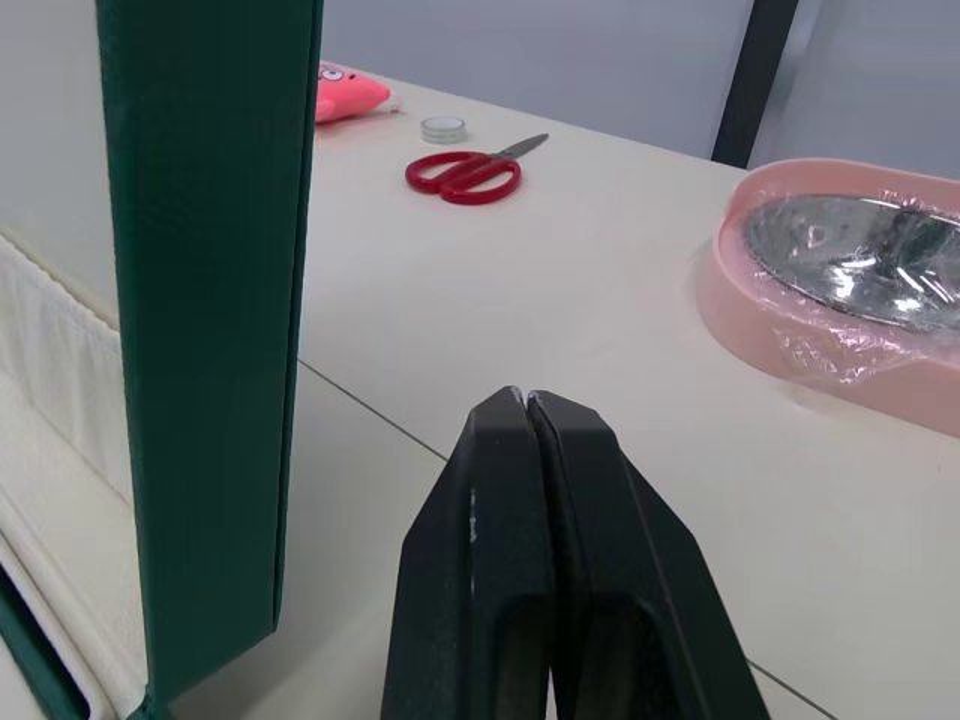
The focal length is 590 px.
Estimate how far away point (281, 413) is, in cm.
9.8
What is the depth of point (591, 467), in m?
0.070
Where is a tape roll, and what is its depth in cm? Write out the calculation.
Pixel: (440, 129)
Opposite edges: (420, 129), (467, 129)
Span in the image = 467 - 420 = 47 px
Actual span ≈ 4.1 cm
Distance = focal length × actual span / span in the image = 590 × 4.1 / 47 = 51.5 cm
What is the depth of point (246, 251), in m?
0.082
